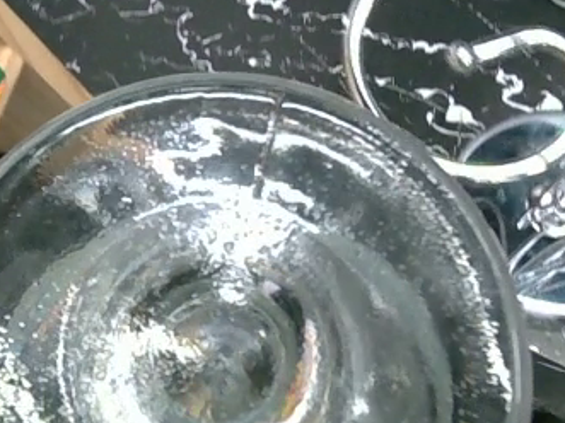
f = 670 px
point [408, 7] depth (from camera) (inches): 20.7
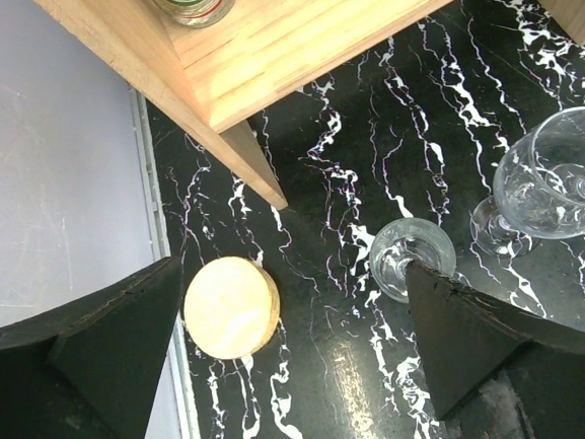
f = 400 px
point [353, 152] depth (from camera) (inches): 18.6
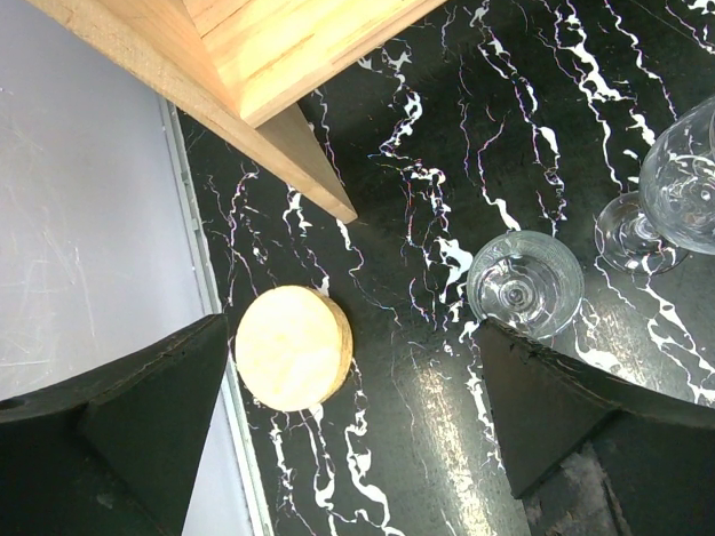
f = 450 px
point [299, 44] depth (from camera) (inches): 8.6
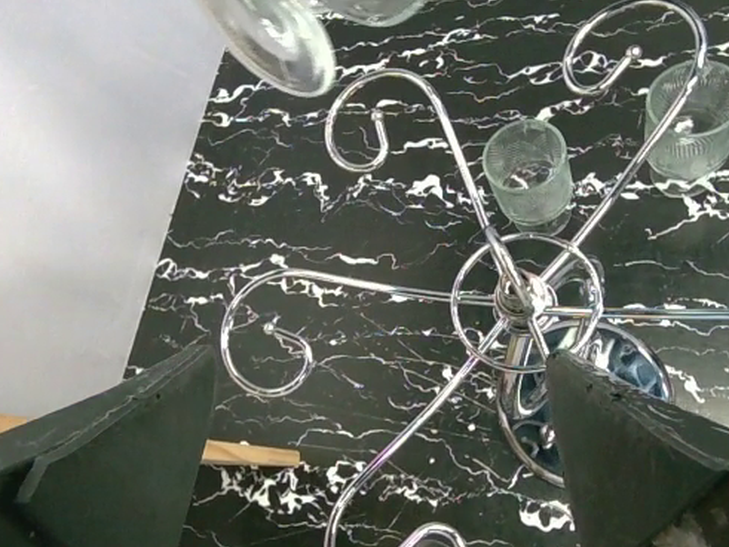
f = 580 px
point [714, 336] depth (from camera) (inches): 18.5
